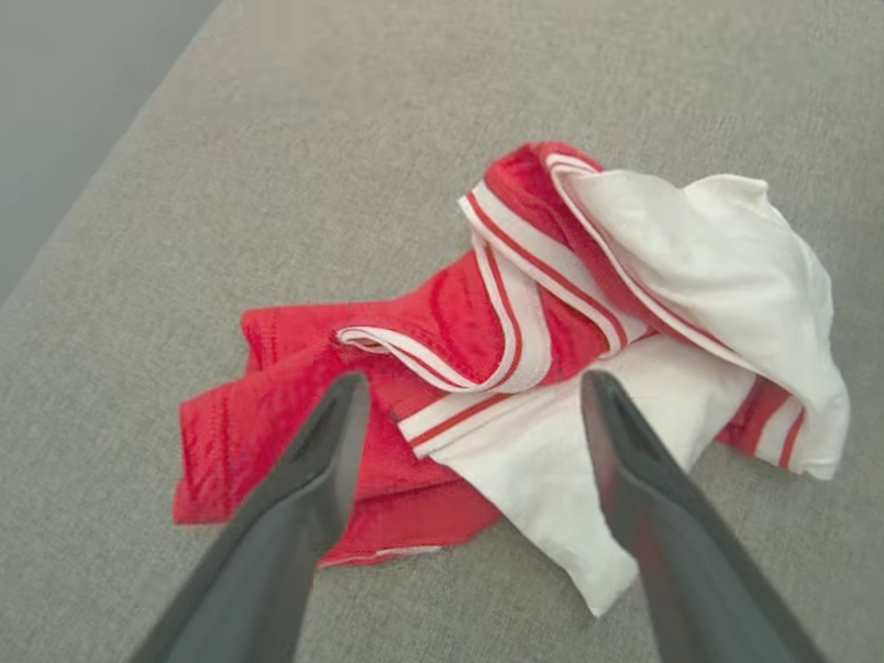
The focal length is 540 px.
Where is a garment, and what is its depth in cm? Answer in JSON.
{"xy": [521, 304], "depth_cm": 21.3}
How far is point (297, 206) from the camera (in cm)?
28.5
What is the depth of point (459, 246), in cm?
26.2
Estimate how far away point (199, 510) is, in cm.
18.3
